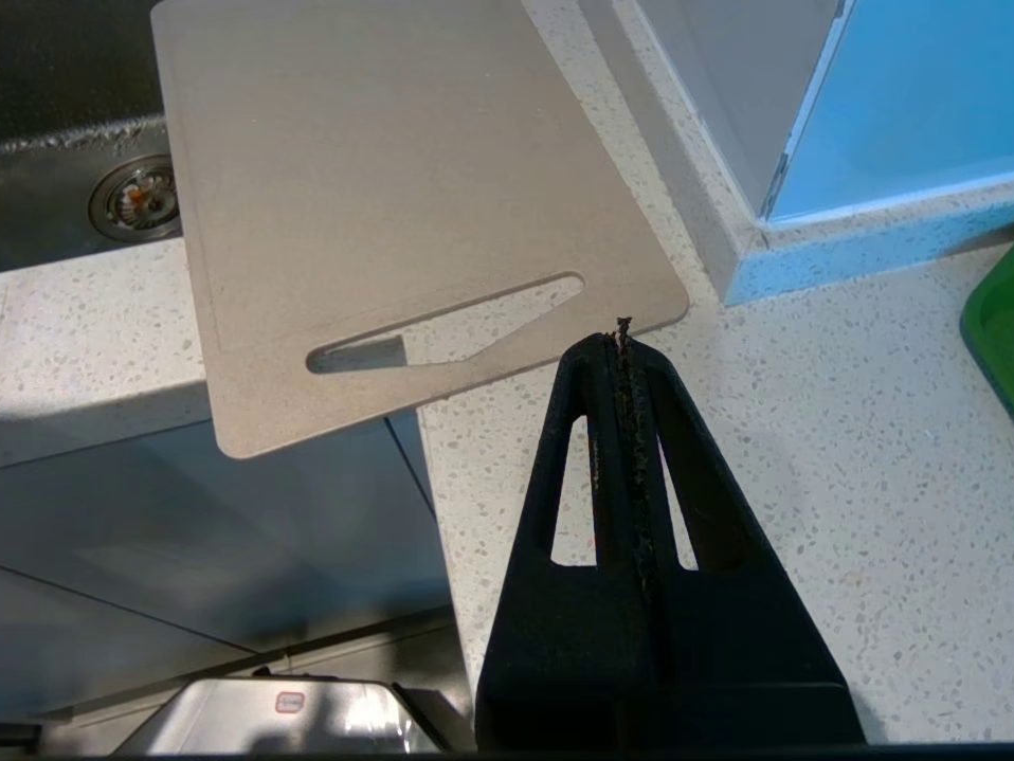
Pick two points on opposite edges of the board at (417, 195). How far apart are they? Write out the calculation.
Actual size ≈ 25.5 cm
Endpoints: (184, 232), (615, 165)
Apparent size = √((615 - 184)² + (232 - 165)²) = 436 px
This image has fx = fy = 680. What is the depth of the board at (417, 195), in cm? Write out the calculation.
Depth = focal length × actual size / apparent size = 680 × 25.5 / 436 = 39.8 cm
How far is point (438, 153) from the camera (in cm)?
41.5
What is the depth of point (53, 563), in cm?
53.9
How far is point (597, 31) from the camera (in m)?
0.458
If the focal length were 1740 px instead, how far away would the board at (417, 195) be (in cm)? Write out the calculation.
Depth = focal length × actual size / apparent size = 1740 × 25.5 / 436 = 101.8 cm
